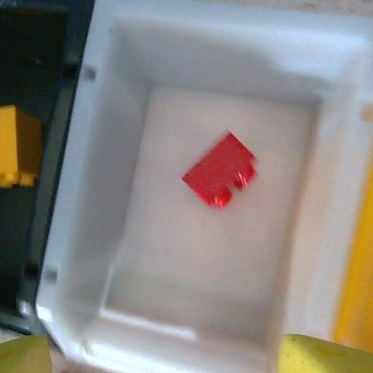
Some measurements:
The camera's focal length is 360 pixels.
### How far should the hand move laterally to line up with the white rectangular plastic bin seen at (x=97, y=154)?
Maybe 2.9 cm to the left.

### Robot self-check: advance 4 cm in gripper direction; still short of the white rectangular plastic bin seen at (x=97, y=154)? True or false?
True.

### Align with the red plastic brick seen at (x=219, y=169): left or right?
I'm going with right.

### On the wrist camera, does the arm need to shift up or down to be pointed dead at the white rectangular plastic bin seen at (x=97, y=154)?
Up, as the camera sees it.

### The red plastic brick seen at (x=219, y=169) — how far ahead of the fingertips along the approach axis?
Approx. 9.4 cm.

